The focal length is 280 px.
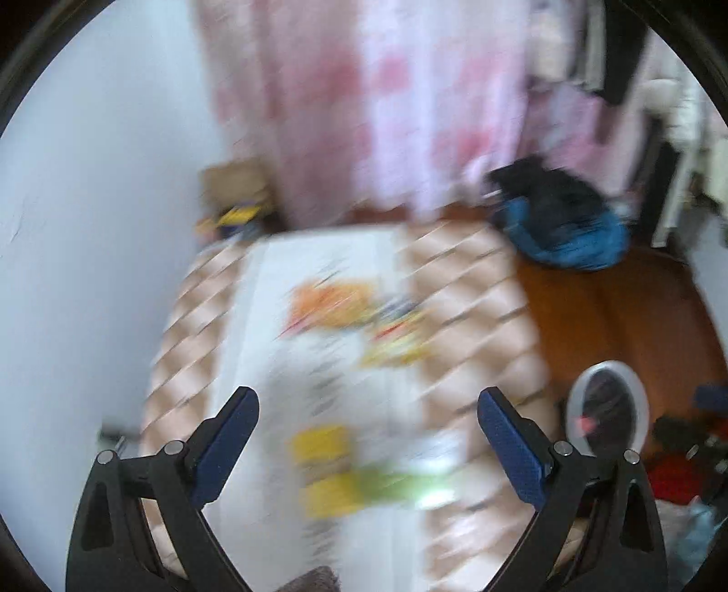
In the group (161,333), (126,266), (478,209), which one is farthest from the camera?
(478,209)

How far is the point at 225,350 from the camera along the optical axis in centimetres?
35.4

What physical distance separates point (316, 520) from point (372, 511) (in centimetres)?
6.1

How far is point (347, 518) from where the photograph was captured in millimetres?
232

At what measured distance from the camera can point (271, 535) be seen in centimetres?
22.0

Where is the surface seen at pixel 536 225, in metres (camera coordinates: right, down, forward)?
(0.591, -0.293, 0.807)

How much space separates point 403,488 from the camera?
247 millimetres

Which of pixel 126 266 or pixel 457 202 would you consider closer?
pixel 126 266

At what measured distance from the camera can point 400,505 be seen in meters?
0.236

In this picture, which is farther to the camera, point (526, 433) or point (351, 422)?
point (351, 422)

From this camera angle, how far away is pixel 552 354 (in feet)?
2.446

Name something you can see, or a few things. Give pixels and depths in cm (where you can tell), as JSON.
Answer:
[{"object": "white wall", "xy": [91, 228]}, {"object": "yellow packet", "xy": [328, 469], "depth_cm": 26.3}, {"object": "white sheet", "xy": [318, 254], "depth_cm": 43.9}, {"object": "pink curtain", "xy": [364, 100], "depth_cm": 74.0}, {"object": "orange wrapper", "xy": [332, 301], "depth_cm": 38.4}]

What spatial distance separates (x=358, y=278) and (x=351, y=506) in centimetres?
29.8

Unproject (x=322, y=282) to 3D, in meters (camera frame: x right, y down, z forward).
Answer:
(-0.063, -0.041, 0.404)

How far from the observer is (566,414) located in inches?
16.83

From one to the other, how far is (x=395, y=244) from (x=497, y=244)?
0.173 m

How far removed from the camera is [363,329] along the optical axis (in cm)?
35.6

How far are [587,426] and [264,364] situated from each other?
0.767 meters
